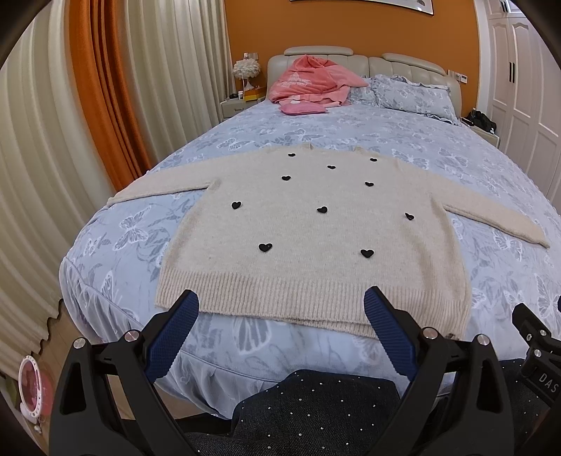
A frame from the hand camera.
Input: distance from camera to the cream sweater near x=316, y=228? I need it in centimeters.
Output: I'd say 35.9 cm.
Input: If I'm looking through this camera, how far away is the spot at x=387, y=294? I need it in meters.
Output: The spot at x=387, y=294 sits about 0.251 m away.
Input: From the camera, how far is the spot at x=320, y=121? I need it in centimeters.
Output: I'd estimate 90.4 cm.
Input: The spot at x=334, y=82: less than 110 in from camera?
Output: yes
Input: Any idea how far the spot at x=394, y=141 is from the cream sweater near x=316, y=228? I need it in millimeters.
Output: It comes to 597 mm.
